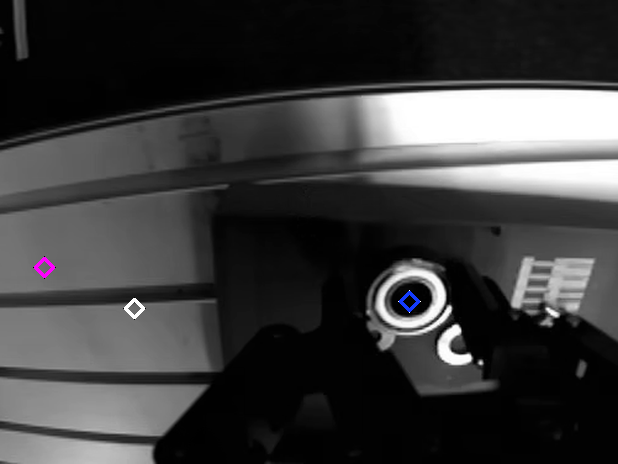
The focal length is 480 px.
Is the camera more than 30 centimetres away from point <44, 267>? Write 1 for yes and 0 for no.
0
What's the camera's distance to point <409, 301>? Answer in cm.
about 17.7 centimetres
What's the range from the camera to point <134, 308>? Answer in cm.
about 20.0 centimetres
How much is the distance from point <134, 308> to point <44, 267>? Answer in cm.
about 4.7 centimetres
